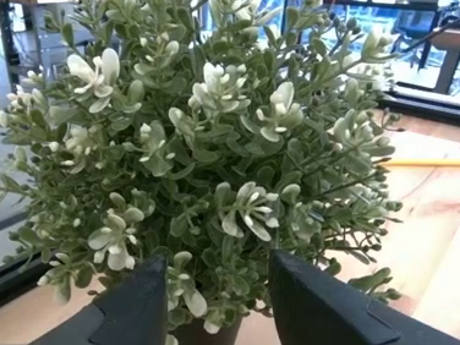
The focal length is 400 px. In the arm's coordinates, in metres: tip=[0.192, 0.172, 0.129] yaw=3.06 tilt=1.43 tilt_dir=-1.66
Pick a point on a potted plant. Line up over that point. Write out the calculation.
Potted plant: pixel (202, 148)
Spot straight below the gripper: below the picture
Error right in the picture ≈ -0.003 m
Error up in the picture ≈ 0.045 m
Picture right, in the arm's axes = (cos(yaw), sin(yaw)) = (cos(3.06), sin(3.06)) = (-0.997, 0.082)
Picture up, in the arm's axes = (-sin(yaw), cos(yaw)) = (-0.082, -0.997)
Move = error right × picture right + error up × picture up = -0.003 × (-0.997, 0.082) + 0.045 × (-0.082, -0.997) = (-0.001, -0.045) m
Goal = tip + move = (0.192, 0.172) + (-0.001, -0.045) = (0.191, 0.127) m
Distance to move = √((-0.001)² + (-0.045)²) = 0.045 m
Lined up already (within 0.02 m)? 0.045 ≥ 0.02, so no
